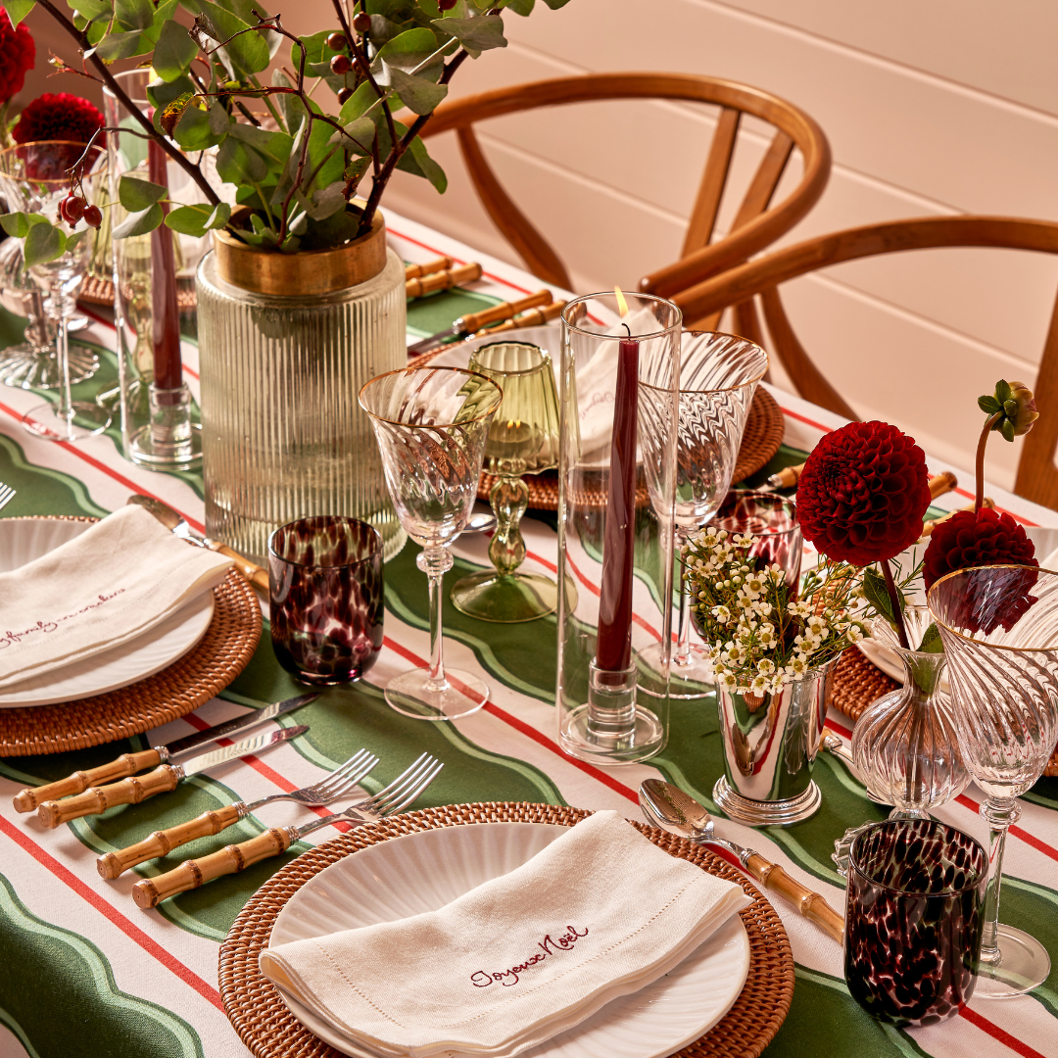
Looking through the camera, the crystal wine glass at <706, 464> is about 1.3 m away.
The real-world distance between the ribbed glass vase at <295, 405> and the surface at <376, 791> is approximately 0.3 m.
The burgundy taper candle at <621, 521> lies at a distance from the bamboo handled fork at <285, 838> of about 0.3 m.
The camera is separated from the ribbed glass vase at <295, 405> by 1.4 m.
